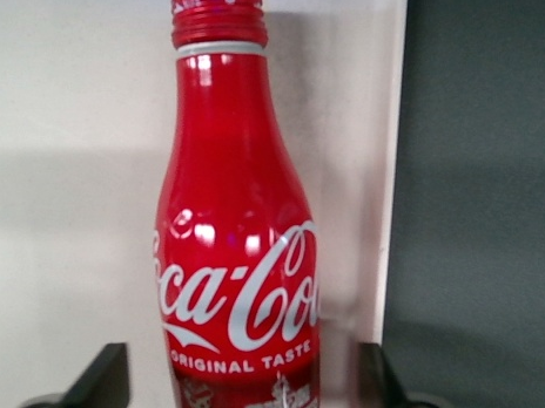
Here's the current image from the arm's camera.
(1) How far back from the lens is the pale beige tray at <26, 154>? Give it in m.
Solution: ~0.187 meters
(2) What distance is the coke bottle at <236, 262> from the camera at? Give it in m.
Solution: ~0.123 meters
(3) Tell me which of the point at <6, 9> and the point at <166, 273> sits nearer to the lens.
Solution: The point at <166, 273>
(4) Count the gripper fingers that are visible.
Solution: Two
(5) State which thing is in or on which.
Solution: The red Coca-Cola bottle is in the pale tray.
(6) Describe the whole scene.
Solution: A red Coca-Cola bottle with white lettering and a red cap lies in a pale, off-white tray. A dark grey surface is visible to the right of the tray, and dark gripper fingers show at the bottom of the view.
